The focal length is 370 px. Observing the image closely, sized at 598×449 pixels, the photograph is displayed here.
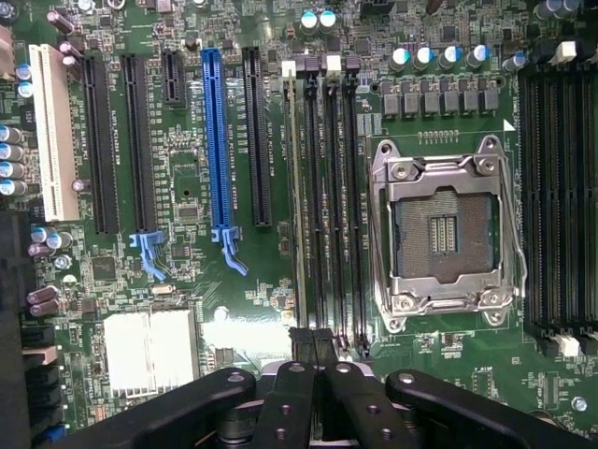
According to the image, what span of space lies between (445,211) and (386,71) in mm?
80

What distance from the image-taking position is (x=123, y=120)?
0.191 metres

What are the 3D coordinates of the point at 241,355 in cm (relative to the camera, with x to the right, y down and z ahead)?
(-3.1, 6.9, 19.8)

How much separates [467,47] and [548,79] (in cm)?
4.4

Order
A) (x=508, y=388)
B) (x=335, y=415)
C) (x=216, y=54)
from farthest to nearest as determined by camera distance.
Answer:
(x=508, y=388), (x=216, y=54), (x=335, y=415)

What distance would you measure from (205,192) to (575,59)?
0.196m

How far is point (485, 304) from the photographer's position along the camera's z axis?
0.637 feet

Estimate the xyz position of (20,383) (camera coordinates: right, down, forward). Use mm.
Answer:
(-131, 73, 171)

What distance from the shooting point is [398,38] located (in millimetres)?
191

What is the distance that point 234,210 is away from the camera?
0.637 feet

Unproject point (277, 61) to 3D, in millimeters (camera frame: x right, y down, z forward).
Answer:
(-11, -87, 191)

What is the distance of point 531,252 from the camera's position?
7.63 inches

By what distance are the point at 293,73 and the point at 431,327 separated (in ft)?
0.490

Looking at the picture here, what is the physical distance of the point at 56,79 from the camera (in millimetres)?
180

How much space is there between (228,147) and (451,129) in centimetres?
11.8

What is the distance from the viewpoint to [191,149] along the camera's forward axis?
19.2 cm

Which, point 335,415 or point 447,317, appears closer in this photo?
point 335,415

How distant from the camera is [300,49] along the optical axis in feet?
0.624

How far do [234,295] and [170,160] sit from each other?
0.078 m

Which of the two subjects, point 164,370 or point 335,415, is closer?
point 335,415

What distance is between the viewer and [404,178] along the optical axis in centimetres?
19.0

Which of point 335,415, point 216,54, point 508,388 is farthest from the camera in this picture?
point 508,388
